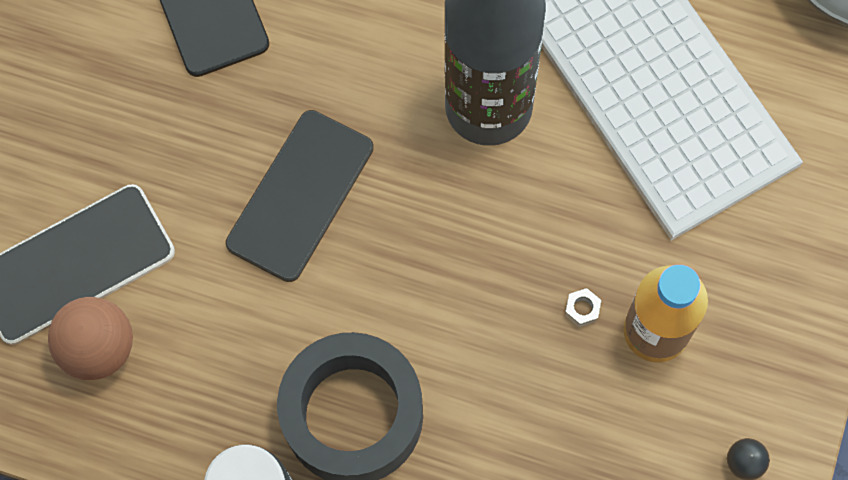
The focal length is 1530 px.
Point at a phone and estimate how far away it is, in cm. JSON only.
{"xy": [299, 195], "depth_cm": 129.0}
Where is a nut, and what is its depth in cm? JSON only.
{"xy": [590, 300], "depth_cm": 125.7}
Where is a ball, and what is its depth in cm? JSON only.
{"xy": [748, 459], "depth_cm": 119.0}
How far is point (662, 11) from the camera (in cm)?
133.2
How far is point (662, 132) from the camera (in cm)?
129.4
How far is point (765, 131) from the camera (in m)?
1.29
